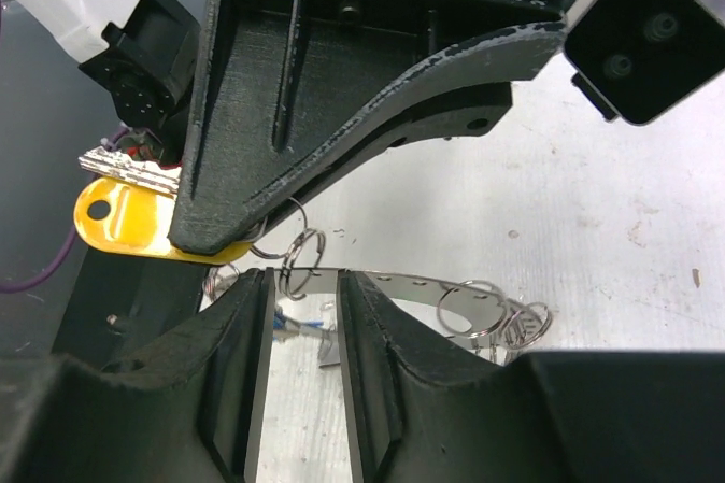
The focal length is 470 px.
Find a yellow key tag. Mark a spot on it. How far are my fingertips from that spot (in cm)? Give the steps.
Where the fingertips would meet: at (303, 281), depth ≈ 14.9 cm
Yellow key tag: at (124, 213), depth ≈ 11.9 cm
Ahead = object depth − fingertip depth = 11.9 − 14.9 = -3.0 cm
Right of the fingertips ≈ -4.5 cm
Down from the fingertips ≈ -2.1 cm
Distance = √(ahead² + right² + down²) = √((-3.0)² + (-4.5)² + (-2.1)²) = 5.8 cm
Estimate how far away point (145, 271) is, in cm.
41.2
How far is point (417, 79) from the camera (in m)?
0.123
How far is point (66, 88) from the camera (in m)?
0.577
